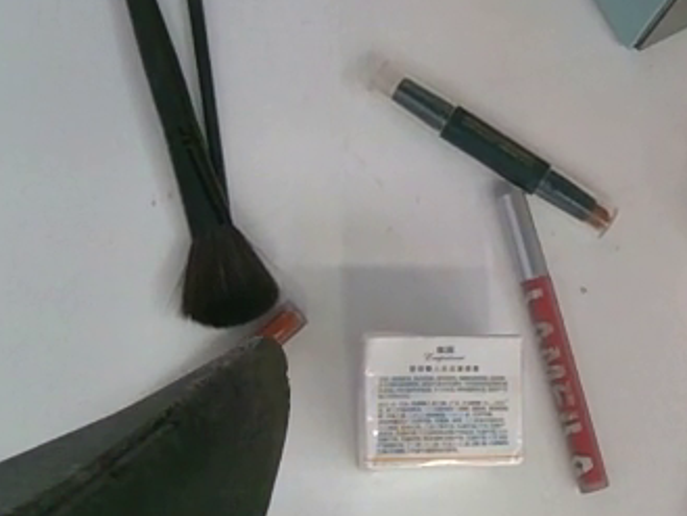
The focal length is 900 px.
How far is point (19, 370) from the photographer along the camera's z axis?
38.0 cm

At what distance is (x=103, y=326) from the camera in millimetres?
384

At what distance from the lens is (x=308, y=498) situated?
370mm

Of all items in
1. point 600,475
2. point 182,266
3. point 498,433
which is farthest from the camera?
point 182,266

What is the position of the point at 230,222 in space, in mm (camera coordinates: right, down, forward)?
(-43, -14, 386)

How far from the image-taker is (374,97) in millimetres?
407

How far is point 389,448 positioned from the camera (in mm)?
322

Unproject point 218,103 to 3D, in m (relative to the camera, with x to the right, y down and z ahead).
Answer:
(-0.050, -0.066, 0.405)

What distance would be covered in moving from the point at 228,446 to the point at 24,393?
0.888ft

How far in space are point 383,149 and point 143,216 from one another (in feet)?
0.334

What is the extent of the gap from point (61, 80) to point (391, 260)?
153mm

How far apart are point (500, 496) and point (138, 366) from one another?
0.503ft

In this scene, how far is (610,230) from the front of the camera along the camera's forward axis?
0.396m

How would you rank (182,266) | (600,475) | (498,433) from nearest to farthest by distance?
(498,433), (600,475), (182,266)

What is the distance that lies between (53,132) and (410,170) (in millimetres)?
144

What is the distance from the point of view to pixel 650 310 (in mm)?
388

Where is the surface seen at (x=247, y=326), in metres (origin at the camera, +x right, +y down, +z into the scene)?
(-0.036, 0.028, 0.383)

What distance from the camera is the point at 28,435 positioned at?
0.375 m

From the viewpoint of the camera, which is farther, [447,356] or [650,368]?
[650,368]

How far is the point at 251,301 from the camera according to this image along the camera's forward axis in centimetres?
37.5

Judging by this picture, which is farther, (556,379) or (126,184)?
(126,184)

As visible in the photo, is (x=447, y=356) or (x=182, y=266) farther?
(x=182, y=266)

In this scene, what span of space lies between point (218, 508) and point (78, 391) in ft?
0.873
